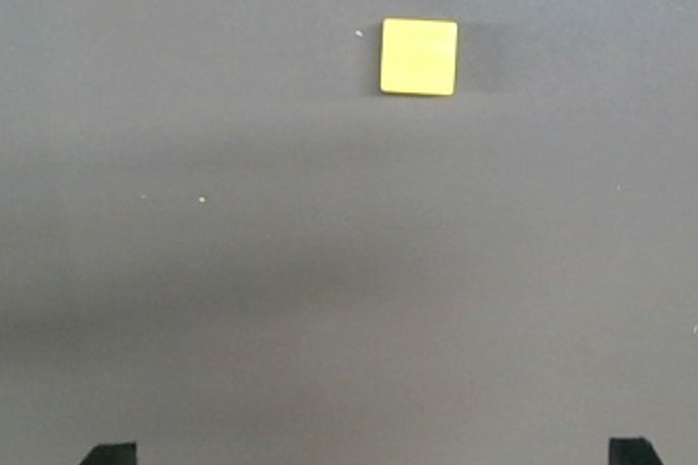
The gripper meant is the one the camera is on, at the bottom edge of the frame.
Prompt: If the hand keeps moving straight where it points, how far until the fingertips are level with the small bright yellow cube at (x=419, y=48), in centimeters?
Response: Close to 38.5 cm.

